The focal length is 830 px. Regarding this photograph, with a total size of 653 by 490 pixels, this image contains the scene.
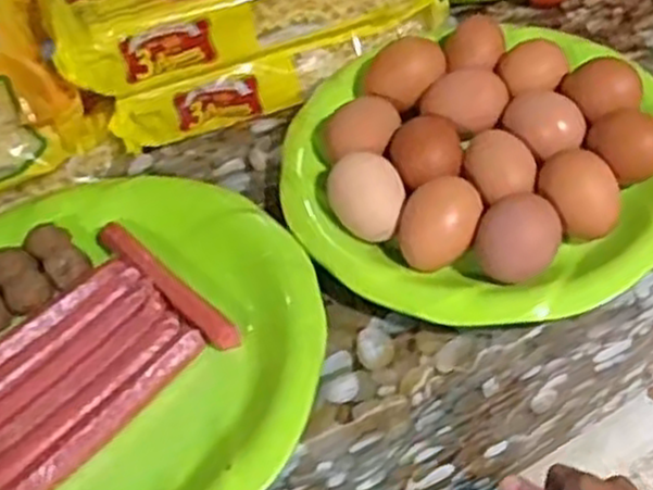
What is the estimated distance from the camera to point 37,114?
1.654 ft

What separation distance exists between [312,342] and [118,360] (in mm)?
97

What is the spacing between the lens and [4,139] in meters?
0.51

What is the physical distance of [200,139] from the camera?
565mm

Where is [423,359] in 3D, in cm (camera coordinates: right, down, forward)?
(5.0, 5.9, 42.5)

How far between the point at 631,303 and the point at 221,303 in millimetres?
230

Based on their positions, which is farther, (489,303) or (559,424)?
(559,424)

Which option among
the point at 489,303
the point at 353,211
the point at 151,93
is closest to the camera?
the point at 489,303

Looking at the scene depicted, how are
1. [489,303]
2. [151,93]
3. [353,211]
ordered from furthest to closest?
[151,93] → [353,211] → [489,303]

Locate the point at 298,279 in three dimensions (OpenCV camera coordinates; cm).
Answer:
(-1.4, 1.8, 44.3)

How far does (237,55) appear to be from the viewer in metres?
0.53

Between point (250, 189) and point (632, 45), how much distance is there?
0.943 feet

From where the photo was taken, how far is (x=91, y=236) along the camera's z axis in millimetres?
506

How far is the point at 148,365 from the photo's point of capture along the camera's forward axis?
1.420 ft

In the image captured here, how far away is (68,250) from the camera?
0.48 meters

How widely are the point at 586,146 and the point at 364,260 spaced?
142mm

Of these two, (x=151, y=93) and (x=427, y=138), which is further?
(x=151, y=93)

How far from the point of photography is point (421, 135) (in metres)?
0.47

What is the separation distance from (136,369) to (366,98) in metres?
0.21

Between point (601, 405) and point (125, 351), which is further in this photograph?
point (601, 405)

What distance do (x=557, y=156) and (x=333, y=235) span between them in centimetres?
13.3

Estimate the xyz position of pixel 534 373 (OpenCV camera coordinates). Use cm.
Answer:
(11.9, 7.4, 46.6)

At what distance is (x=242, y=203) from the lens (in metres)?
0.48
